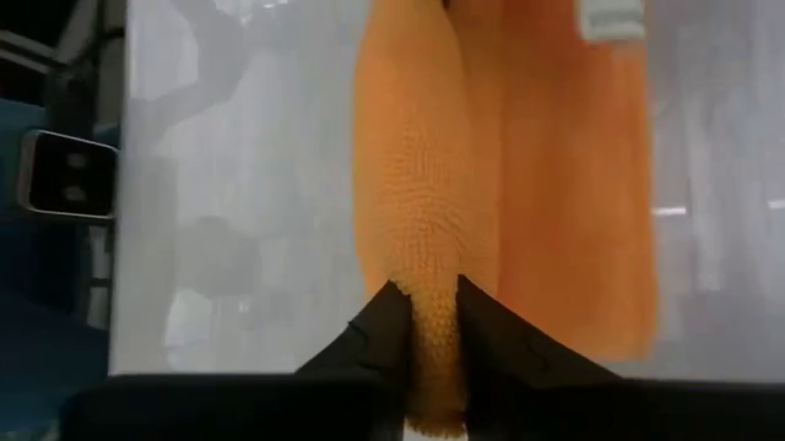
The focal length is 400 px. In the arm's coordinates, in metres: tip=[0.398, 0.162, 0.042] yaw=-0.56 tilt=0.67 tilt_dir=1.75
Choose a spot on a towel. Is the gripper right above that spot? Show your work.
Towel: pixel (422, 250)
Spot straight below the gripper: (474, 284)
Offset right in the picture ≈ 0.006 m (measured parallel to the ground, though from here the point appears left of the landing spot)
Offset up in the picture ≈ 0.010 m
Picture right, in the arm's axes = (cos(yaw), sin(yaw)) = (cos(-0.56), sin(-0.56)) = (0.847, -0.531)
Picture up, in the arm's axes = (-sin(yaw), cos(yaw)) = (0.531, 0.847)
Move = offset right · picture right + offset up · picture up = 0.006 · (0.847, -0.531) + 0.010 · (0.531, 0.847) = (0.010, 0.005) m
New position = tip + move = (0.398, 0.162) + (0.010, 0.005) = (0.408, 0.167) m
Length of the move = √(0.010² + 0.005²) = 0.011 m
Lined up (within 0.02 m)? 0.011 < 0.02, so yes
